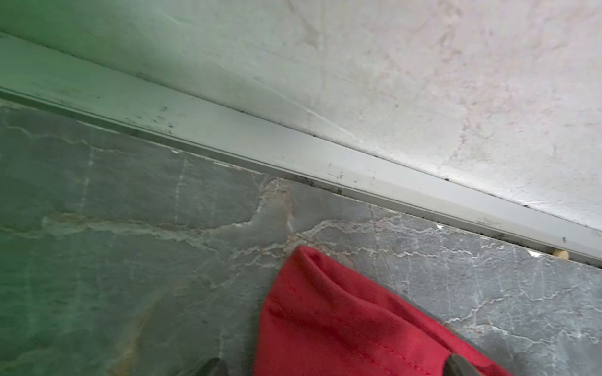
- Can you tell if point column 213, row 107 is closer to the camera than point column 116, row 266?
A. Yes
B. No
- B.
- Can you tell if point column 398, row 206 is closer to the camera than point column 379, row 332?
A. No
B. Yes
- A.
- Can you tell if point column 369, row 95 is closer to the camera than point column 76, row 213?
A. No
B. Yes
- A.
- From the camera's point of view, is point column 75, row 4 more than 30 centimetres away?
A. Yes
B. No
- B.
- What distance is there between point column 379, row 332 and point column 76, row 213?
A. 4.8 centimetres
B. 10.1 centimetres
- B.
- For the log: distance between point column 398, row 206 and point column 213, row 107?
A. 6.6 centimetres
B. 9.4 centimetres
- B.
